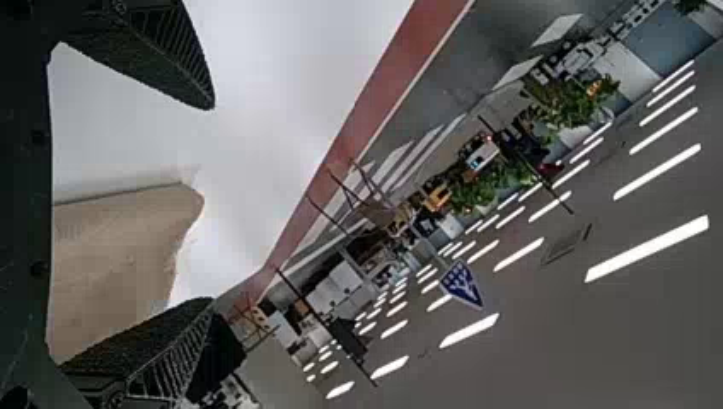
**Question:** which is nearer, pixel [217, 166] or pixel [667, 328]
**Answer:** pixel [217, 166]

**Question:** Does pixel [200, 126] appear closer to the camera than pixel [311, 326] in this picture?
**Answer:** yep

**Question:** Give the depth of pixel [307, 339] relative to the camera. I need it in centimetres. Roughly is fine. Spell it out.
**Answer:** nine hundred twenty-seven centimetres

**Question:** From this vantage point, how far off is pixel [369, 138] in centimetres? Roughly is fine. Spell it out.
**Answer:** three hundred seventy-five centimetres

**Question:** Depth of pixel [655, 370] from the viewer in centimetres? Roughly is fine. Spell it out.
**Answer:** two hundred fifty-seven centimetres

